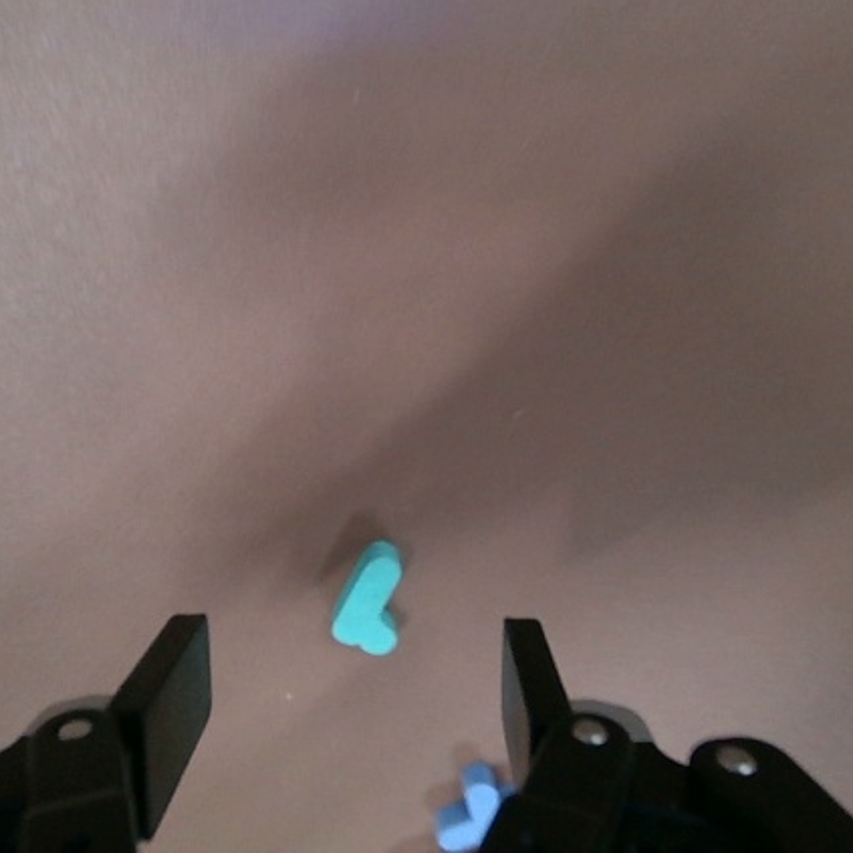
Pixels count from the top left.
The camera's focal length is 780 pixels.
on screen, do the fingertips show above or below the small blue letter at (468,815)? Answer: The fingertips appear above the small blue letter at (468,815) in the picture.
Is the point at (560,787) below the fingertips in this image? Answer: Yes.
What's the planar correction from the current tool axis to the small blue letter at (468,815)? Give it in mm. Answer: To line the gripper up with the small blue letter at (468,815) in its own frame, it should move 27 millimetres to the right and 67 millimetres down.
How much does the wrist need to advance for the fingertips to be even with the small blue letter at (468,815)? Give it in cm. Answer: The small blue letter at (468,815) lies ahead of the gripper tips, along the gripper axis, by 4.1 centimetres.
